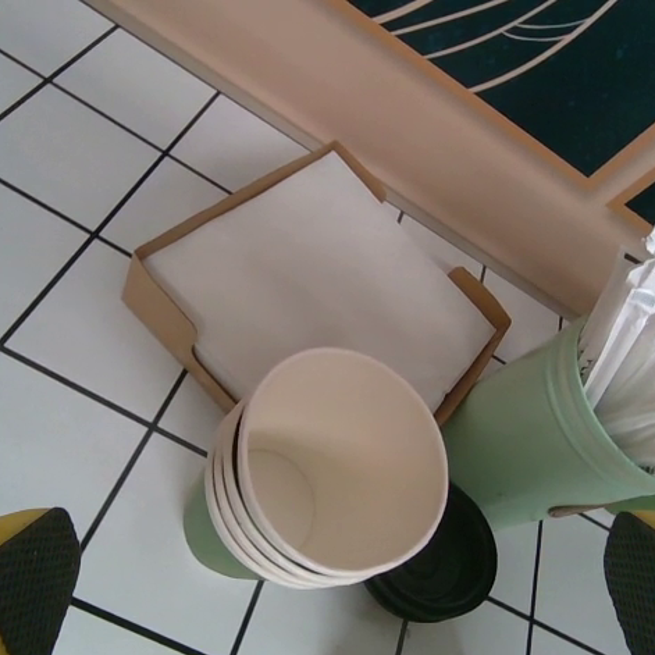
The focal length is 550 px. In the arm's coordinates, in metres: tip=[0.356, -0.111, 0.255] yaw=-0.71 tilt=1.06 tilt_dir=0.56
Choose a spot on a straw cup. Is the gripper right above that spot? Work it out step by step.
Straw cup: at (544, 433)
Spot straight below the gripper: (117, 612)
Error right in the picture ~ 0.193 m
Error up in the picture ~ 0.088 m
Picture right, in the arm's axes = (cos(yaw), sin(yaw)) = (cos(-0.71), sin(-0.71)) = (0.758, -0.652)
Picture up, in the arm's axes = (-sin(yaw), cos(yaw)) = (0.652, 0.758)
Move = error right * picture right + error up * picture up = 0.193 * (0.758, -0.652) + 0.088 * (0.652, 0.758) = (0.204, -0.059) m
New position = tip + move = (0.356, -0.111) + (0.204, -0.059) = (0.560, -0.170) m
Distance to move = sqrt(0.204**2 + (-0.059)**2) = 0.212 m
Lined up (within 0.02 m)? 0.212 >= 0.02, so no
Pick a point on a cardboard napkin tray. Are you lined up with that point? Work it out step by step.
Cardboard napkin tray: at (309, 271)
Spot straight below the gripper: (117, 612)
Error right in the picture ~ 0.083 m
Error up in the picture ~ 0.215 m
Picture right, in the arm's axes = (cos(yaw), sin(yaw)) = (cos(-0.71), sin(-0.71)) = (0.758, -0.652)
Picture up, in the arm's axes = (-sin(yaw), cos(yaw)) = (0.652, 0.758)
Move = error right * picture right + error up * picture up = 0.083 * (0.758, -0.652) + 0.215 * (0.652, 0.758) = (0.203, 0.109) m
New position = tip + move = (0.356, -0.111) + (0.203, 0.109) = (0.559, -0.002) m
Distance to move = sqrt(0.203**2 + 0.109**2) = 0.230 m
Lined up (within 0.02 m)? 0.230 >= 0.02, so no
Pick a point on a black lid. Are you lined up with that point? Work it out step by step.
Black lid: at (440, 563)
Spot straight below the gripper: (117, 612)
Error right in the picture ~ 0.188 m
Error up in the picture ~ 0.031 m
Picture right, in the arm's axes = (cos(yaw), sin(yaw)) = (cos(-0.71), sin(-0.71)) = (0.758, -0.652)
Picture up, in the arm's axes = (-sin(yaw), cos(yaw)) = (0.652, 0.758)
Move = error right * picture right + error up * picture up = 0.188 * (0.758, -0.652) + 0.031 * (0.652, 0.758) = (0.163, -0.099) m
New position = tip + move = (0.356, -0.111) + (0.163, -0.099) = (0.519, -0.210) m
Distance to move = sqrt(0.163**2 + (-0.099)**2) = 0.191 m
Lined up (within 0.02 m)? 0.191 >= 0.02, so no
